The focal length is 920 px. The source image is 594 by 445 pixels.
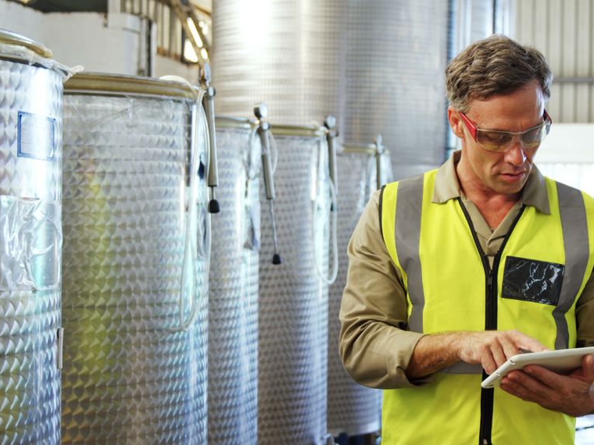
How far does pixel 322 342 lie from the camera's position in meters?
4.56

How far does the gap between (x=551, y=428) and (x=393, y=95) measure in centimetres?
397

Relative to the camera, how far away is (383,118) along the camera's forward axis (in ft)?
18.6

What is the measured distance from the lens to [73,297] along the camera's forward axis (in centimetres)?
262

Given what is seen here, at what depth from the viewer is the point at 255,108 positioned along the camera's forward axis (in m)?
3.60

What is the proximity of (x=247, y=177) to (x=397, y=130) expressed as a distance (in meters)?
2.27

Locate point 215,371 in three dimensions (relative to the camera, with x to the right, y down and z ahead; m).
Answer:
(-0.32, 0.58, 3.60)

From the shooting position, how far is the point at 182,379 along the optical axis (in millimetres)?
2863

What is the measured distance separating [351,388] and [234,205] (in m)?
1.93

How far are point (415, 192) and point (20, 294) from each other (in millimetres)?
902

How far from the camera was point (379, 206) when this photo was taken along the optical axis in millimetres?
1996

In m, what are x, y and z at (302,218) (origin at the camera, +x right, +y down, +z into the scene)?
(0.02, -0.02, 4.34)

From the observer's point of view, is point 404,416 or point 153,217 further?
point 153,217

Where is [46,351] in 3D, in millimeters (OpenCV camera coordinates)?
(-594, 307, 2191)

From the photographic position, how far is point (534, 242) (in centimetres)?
190

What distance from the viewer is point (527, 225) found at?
191 centimetres

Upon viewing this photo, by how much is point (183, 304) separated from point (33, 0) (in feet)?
14.3

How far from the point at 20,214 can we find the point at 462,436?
41.7 inches

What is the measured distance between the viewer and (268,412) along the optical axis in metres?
4.29

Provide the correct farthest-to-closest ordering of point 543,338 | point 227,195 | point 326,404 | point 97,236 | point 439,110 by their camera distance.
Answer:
point 439,110
point 326,404
point 227,195
point 97,236
point 543,338

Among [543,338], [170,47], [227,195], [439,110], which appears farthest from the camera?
[170,47]

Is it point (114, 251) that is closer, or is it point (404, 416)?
point (404, 416)

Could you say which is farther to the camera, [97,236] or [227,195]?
[227,195]
